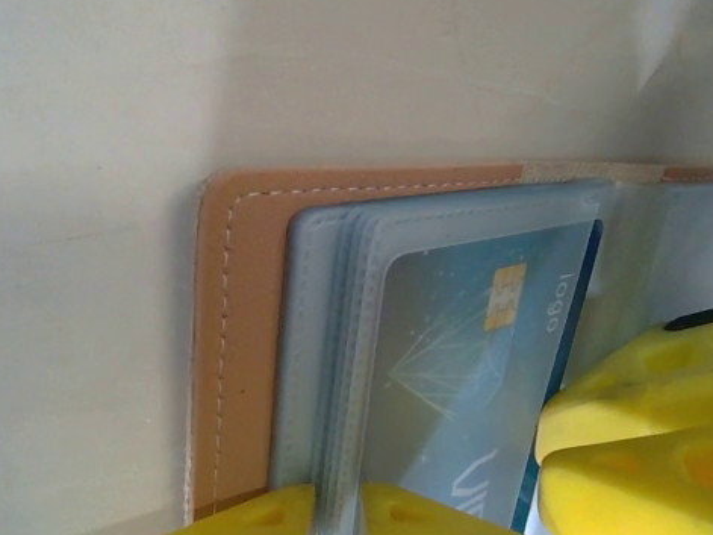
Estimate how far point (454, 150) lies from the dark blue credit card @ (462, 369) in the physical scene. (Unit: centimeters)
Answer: 3.5 cm.
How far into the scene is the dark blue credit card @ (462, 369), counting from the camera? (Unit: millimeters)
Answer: 98 mm.
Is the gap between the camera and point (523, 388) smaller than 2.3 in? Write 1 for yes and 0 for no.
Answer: 0
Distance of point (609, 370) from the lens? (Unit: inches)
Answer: 4.9 in.
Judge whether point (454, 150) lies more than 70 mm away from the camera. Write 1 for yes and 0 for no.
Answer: 1
